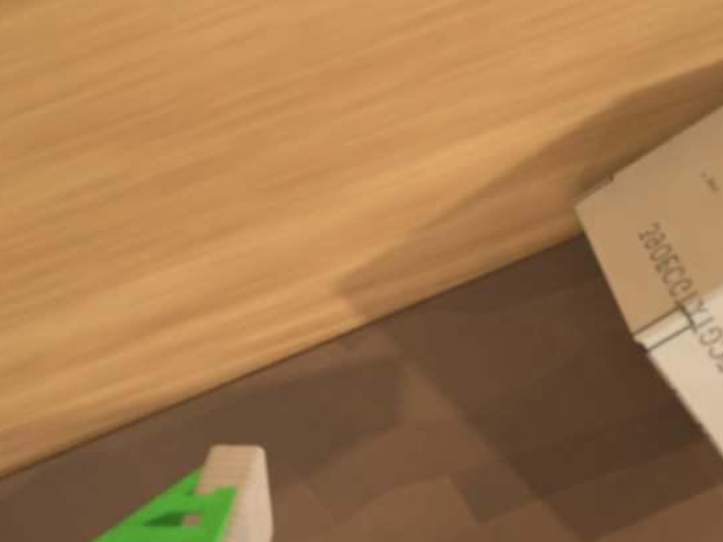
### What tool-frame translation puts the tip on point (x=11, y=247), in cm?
9.6 centimetres to the left, 1.8 centimetres up and 4.3 centimetres forward in the gripper frame.

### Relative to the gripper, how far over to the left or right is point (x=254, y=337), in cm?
Approximately 5.6 centimetres to the left.

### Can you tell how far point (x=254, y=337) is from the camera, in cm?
I'd say 19.9 centimetres.

